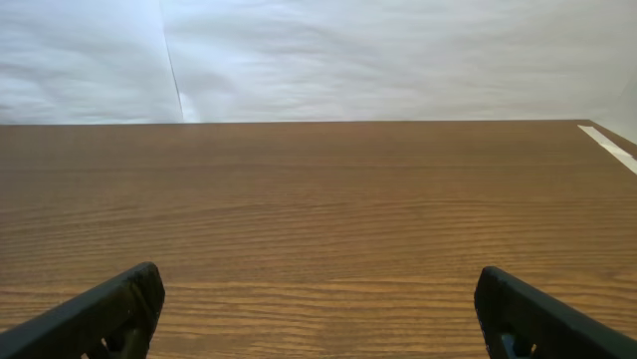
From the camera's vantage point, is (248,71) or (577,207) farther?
(248,71)

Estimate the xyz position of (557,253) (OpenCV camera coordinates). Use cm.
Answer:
(25.5, 7.5, 34.2)

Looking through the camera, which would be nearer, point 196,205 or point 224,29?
point 196,205

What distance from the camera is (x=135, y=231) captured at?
1.224 feet

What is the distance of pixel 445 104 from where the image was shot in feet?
2.051

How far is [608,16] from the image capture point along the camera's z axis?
0.543m

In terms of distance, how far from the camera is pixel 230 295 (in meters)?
0.299

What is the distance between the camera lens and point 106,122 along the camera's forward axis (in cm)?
62.9

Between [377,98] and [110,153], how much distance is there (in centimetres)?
47.3

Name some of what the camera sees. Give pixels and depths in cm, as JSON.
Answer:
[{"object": "white wall", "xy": [399, 60], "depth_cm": 57.5}, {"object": "pale strip", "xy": [608, 148], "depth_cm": 54.5}]

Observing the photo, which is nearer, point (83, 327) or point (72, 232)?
point (83, 327)

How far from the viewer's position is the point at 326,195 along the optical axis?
431 mm

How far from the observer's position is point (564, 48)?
570mm

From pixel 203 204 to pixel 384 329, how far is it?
0.266 metres

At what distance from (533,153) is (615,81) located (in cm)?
26.1

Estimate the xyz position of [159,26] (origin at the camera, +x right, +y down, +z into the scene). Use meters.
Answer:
(-0.260, -0.259, 0.536)

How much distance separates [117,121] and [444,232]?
2.020ft

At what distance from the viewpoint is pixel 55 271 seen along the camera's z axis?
32.3 cm
